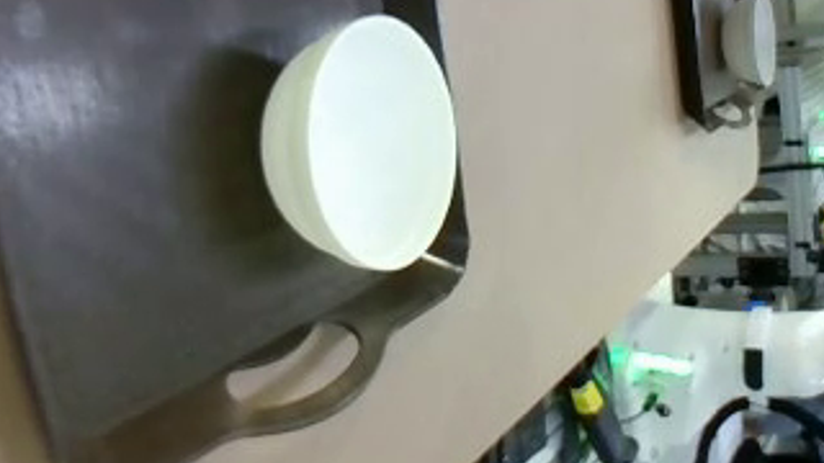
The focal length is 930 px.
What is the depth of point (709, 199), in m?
1.043
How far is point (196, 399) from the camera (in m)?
0.375
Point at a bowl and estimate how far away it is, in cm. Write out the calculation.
Position in the image: (361, 137)
Edges: (359, 19), (359, 268)
Span in pixels = 268 - 19 = 249 px
True span ~ 10.7 cm
Depth = focal length * true span / span in pixels = 930 * 10.7 / 249 = 40.0 cm
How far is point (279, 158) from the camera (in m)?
0.374
